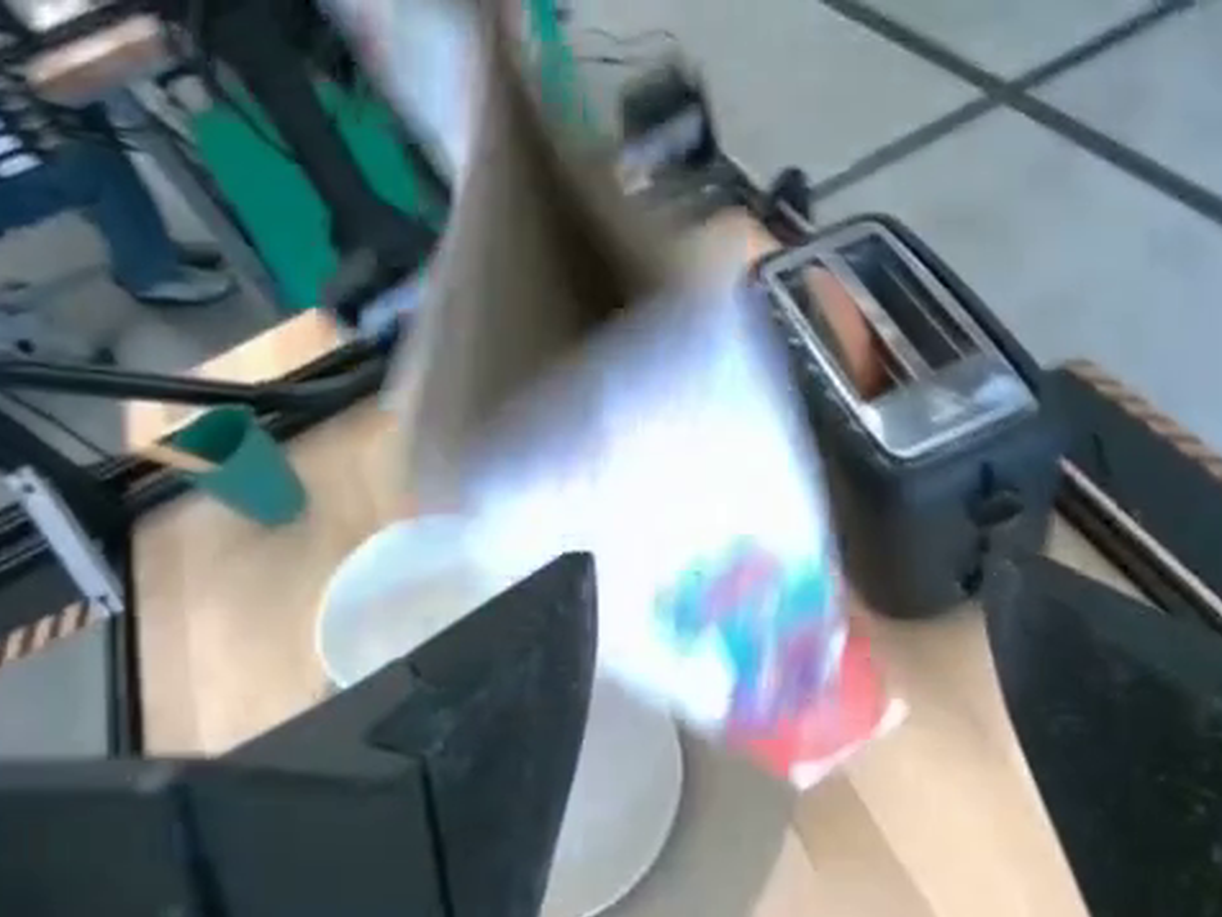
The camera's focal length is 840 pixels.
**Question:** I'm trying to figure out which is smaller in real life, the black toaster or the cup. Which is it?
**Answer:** cup

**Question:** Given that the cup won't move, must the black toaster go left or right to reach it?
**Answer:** left

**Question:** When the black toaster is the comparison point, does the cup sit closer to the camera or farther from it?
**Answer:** farther

